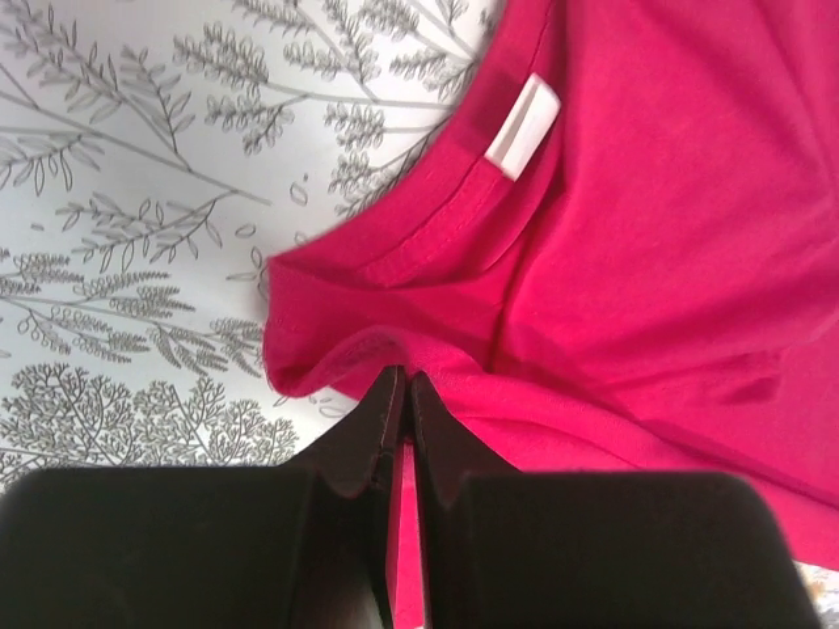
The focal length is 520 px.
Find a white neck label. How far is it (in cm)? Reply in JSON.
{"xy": [521, 122], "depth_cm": 15.1}
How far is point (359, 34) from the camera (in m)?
0.147
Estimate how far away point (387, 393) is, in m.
0.119
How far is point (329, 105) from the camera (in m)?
0.153
